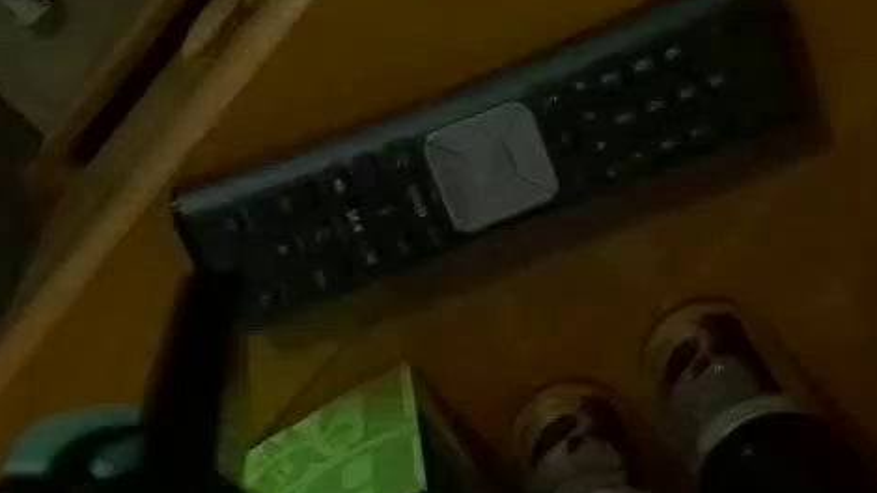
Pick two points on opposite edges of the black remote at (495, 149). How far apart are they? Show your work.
Real size: about 4.3 cm
Edges: (470, 86), (523, 218)
Size in pixels = sqrt((523 - 470)^2 + (218 - 86)^2) = 142 px
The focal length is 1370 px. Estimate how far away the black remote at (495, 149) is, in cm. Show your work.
Distance = focal length * real size / size in pixels = 1370 * 4.3 / 142 = 41.5 cm
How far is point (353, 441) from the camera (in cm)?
43.3
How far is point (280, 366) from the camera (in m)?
0.459
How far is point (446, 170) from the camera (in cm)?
40.7
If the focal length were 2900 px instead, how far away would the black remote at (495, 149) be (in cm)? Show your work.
Distance = focal length * real size / size in pixels = 2900 * 4.3 / 142 = 87.8 cm
